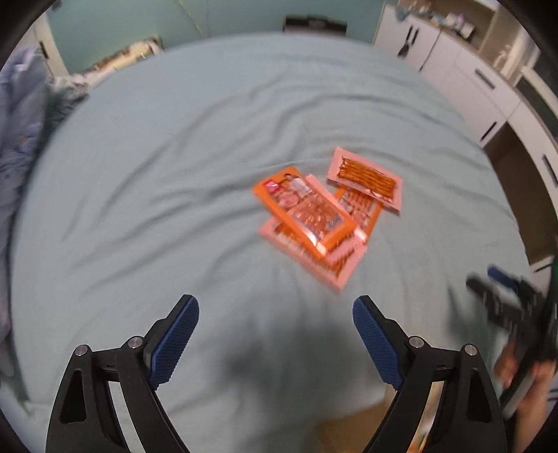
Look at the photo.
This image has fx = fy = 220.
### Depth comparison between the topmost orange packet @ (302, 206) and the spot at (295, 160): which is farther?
The spot at (295, 160)

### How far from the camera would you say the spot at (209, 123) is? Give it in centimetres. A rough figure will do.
29 cm

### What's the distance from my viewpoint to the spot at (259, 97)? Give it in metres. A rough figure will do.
0.32 m

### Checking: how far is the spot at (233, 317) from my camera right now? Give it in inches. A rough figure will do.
8 in

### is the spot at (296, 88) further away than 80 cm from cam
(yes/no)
No

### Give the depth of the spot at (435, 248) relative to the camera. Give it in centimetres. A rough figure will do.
25 cm

